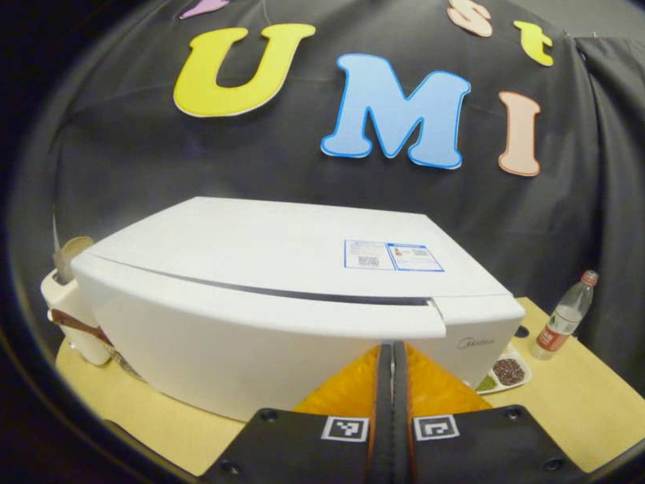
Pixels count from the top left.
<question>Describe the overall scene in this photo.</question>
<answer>A white boxy appliance sits on a light wood-coloured table in front of a black curtain with colourful letters on it. A plastic bottle and a white tray holding small food-like items are to its right, and a white container with utensils is to its left. A gripper with orange fingers and square black-and-white markers is at the bottom.</answer>
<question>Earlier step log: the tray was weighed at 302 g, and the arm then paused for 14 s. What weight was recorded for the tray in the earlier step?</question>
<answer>302 g</answer>
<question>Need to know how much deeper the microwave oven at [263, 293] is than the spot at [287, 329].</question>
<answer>2.7cm</answer>
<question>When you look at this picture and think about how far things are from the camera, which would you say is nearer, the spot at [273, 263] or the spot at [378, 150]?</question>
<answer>the spot at [273, 263]</answer>
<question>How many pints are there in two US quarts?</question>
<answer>4 pints</answer>
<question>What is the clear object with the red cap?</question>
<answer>A plastic bottle</answer>
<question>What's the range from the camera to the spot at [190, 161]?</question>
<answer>52.4cm</answer>
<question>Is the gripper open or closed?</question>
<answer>Closed</answer>
